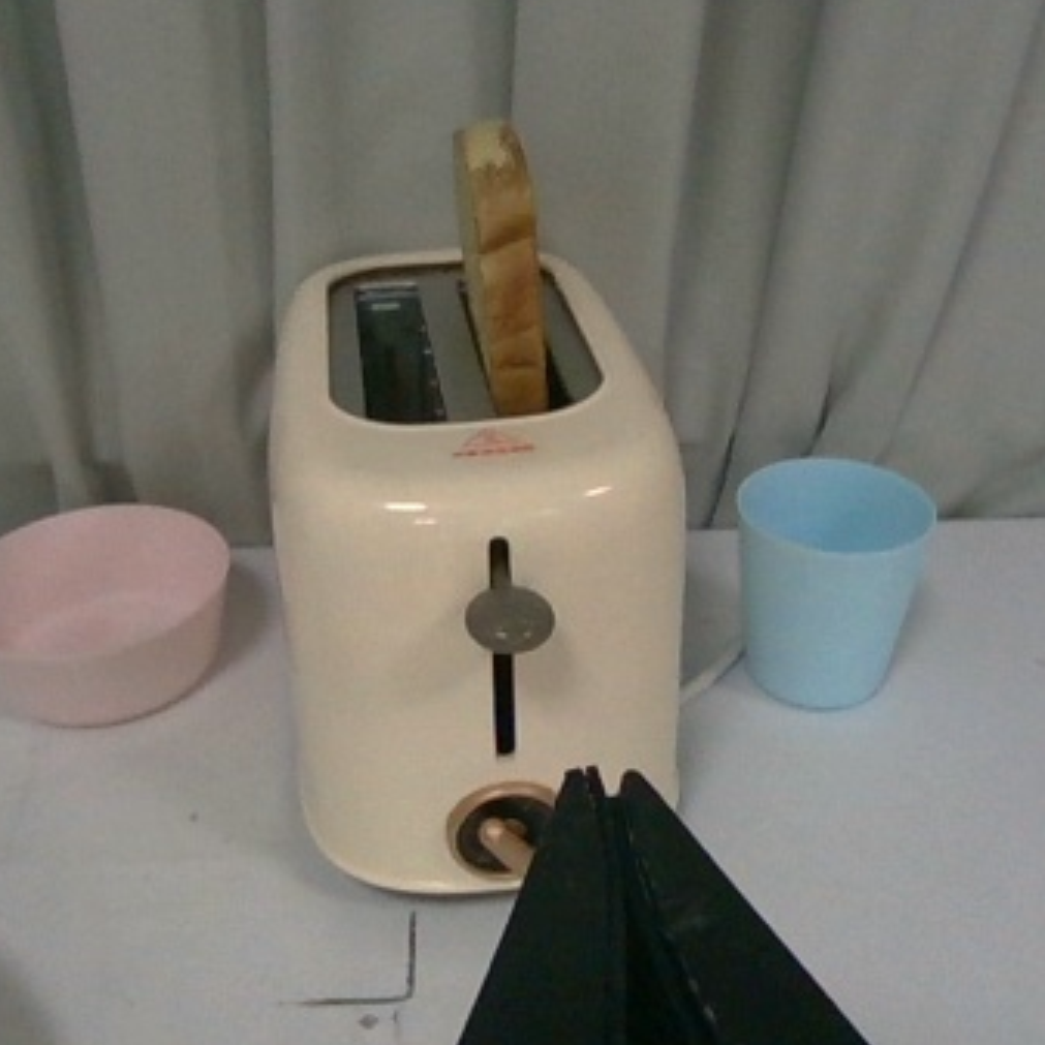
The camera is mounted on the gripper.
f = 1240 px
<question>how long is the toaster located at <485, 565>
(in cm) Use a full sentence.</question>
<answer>The estimated length of the toaster located at <485, 565> is 18.1 centimetres.</answer>
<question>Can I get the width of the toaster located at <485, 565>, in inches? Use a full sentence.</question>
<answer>For the toaster located at <485, 565>, the width is 4.9 inches.</answer>
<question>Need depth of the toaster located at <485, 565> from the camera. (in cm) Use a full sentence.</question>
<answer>The distance from the camera to the toaster located at <485, 565> is 34.9 centimetres.</answer>
